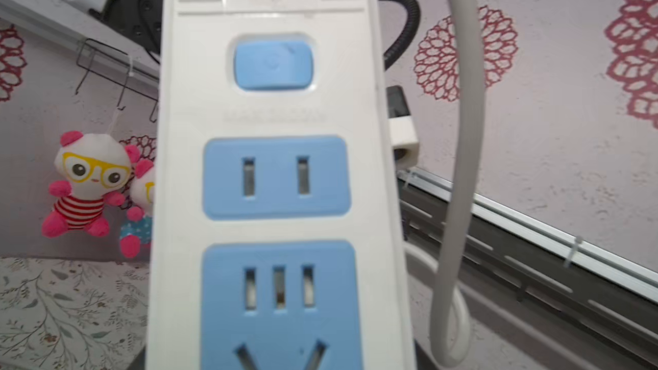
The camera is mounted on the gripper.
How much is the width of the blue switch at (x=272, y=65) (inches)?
0.5 in
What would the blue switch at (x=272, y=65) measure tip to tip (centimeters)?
2.0 cm
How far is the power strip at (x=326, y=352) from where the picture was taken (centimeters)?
7.5 cm
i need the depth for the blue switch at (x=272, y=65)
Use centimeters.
8.6 cm
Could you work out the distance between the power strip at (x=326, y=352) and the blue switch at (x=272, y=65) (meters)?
0.064 m
